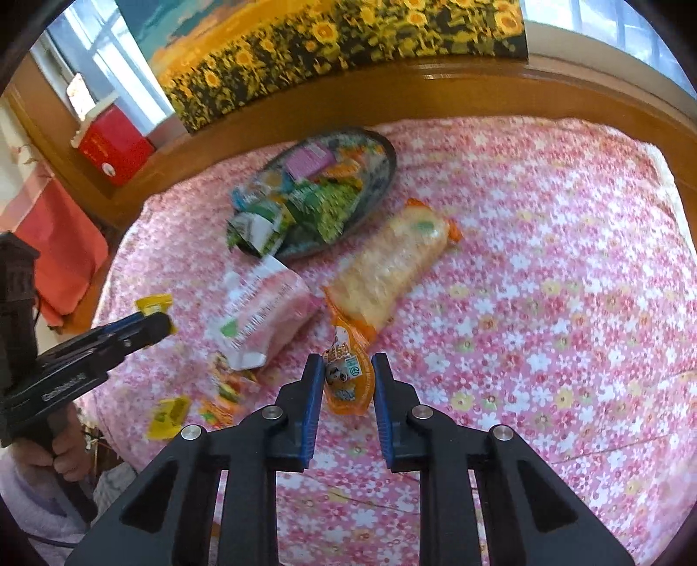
What's the camera depth reading for the spot at (420, 319), in millimeters? around 156 mm
What distance separates the spot at (125, 313) from the camera, in millimeters? around 272 mm
depth of the spot at (468, 341)
[millimeters] around 140 mm
Estimate the distance from the camera to the spot at (200, 213). [millimeters] around 318 mm
Please report the distance between the lens and the spot at (557, 221). [millimeters] around 154 mm
